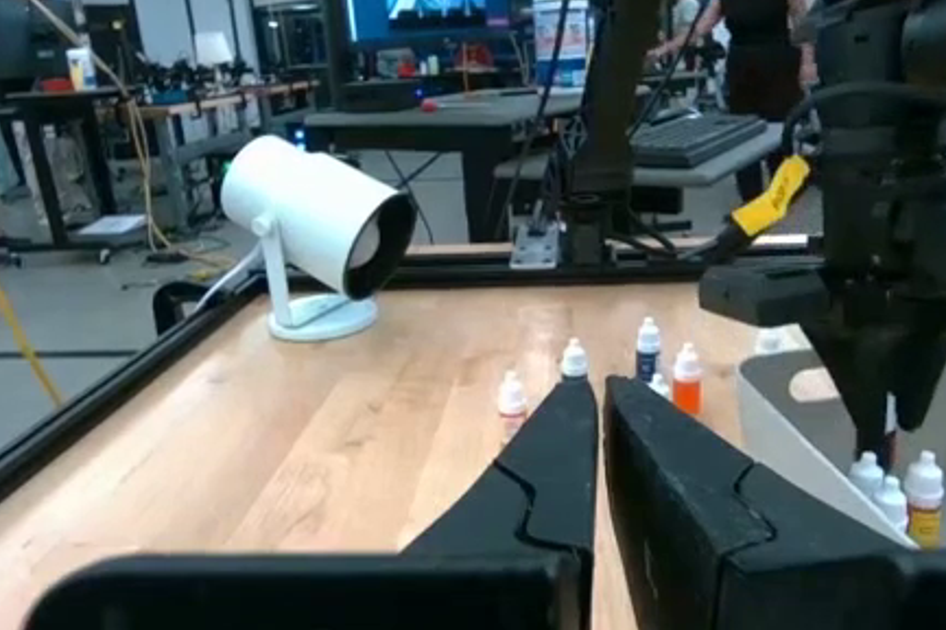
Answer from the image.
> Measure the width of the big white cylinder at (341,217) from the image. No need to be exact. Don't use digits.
ten centimetres
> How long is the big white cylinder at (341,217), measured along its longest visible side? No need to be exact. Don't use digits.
seventeen centimetres
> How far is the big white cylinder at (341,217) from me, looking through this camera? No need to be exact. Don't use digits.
fifty-eight centimetres
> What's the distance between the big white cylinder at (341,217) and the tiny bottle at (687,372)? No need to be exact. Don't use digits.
thirty centimetres
